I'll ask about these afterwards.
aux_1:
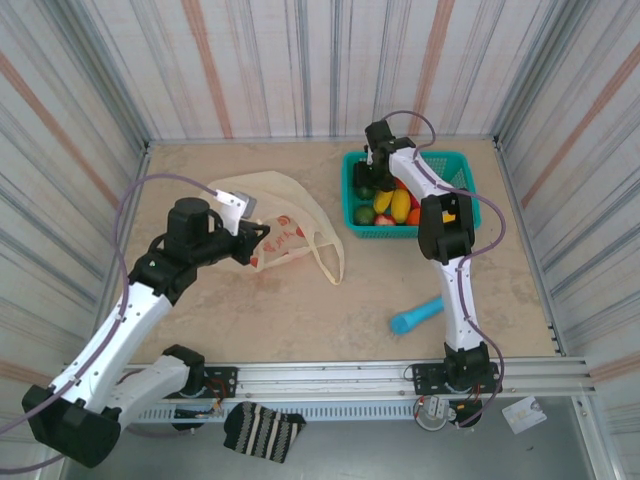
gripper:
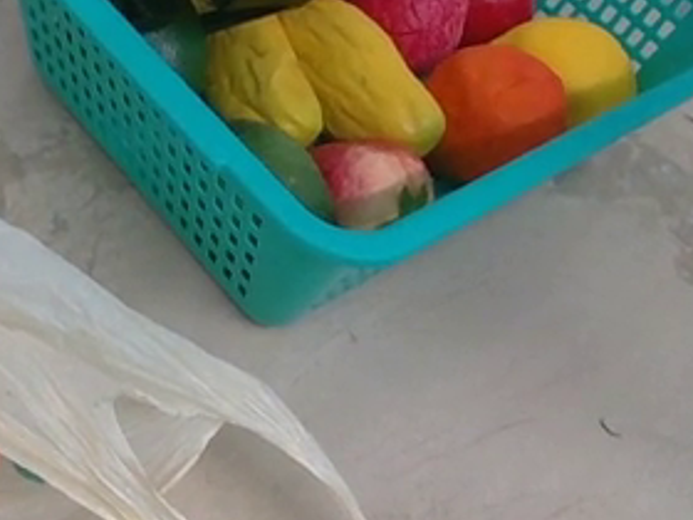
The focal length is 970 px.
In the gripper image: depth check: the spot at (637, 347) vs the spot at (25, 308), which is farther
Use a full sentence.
Between the spot at (637, 347) and the spot at (25, 308), the one lying at greater depth is the spot at (637, 347).

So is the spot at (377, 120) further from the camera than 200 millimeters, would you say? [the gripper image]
Yes.

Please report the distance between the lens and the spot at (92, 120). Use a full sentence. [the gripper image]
The spot at (92, 120) lies at roughly 452 millimeters from the camera.

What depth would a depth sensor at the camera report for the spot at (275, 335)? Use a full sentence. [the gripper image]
The photo places the spot at (275, 335) at a depth of 434 millimeters.

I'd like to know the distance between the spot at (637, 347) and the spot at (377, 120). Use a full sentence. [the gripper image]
In the real scene, the spot at (637, 347) and the spot at (377, 120) are separated by 179 millimeters, point to point.

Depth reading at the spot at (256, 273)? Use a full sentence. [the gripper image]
Relative to the camera, the spot at (256, 273) sits at a depth of 398 millimeters.

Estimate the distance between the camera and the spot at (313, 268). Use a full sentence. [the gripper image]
Along the camera's viewing axis, the spot at (313, 268) is 374 millimeters out.

